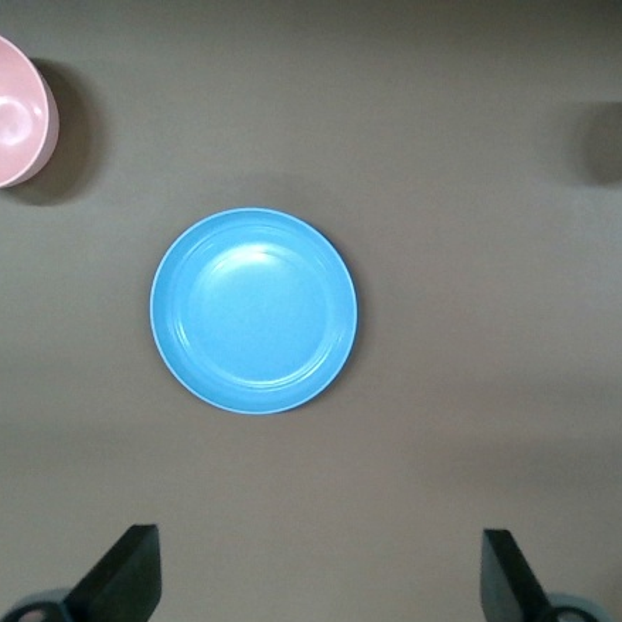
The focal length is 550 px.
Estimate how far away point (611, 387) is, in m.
0.56
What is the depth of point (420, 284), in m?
0.54
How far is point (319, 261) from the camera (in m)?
0.53
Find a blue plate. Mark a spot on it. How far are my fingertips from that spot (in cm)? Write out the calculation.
Where the fingertips would meet: pixel (326, 541), depth ≈ 16.4 cm
Blue plate: pixel (252, 293), depth ≈ 53.7 cm
Ahead = object depth − fingertip depth = 53.7 − 16.4 = 37.3 cm
Right of the fingertips ≈ -9.6 cm
Down from the fingertips ≈ -10.7 cm
Total distance = √(ahead² + right² + down²) = √(37.3² + (-9.6)² + (-10.7)²) = 40.0 cm
